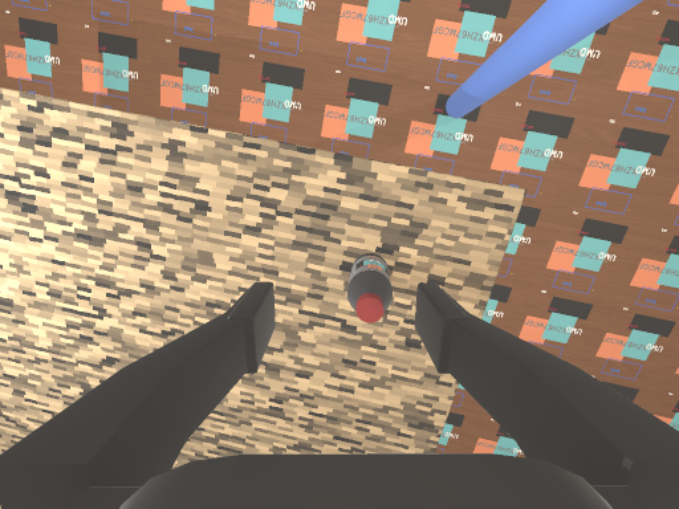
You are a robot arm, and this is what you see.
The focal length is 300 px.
Report the depth difference of the spot at pixel x=318, y=191 with respect to the bottle located at x=370, y=288. Use centimeters. Leave out the unit.
9.8

Work out whether the spot at pixel x=471, y=48 or the spot at pixel x=454, y=237 is the more distant one.
spot at pixel x=471, y=48

Can you tell how far the spot at pixel x=365, y=288 is from the camera? Use centimeters. Leave out the unit.
34.4

How far does the camera sit from the spot at pixel x=566, y=187? Use centimeters. Leave out the unit.
118.6

50 cm — is the spot at pixel x=159, y=45 closer than that to the camera?
no

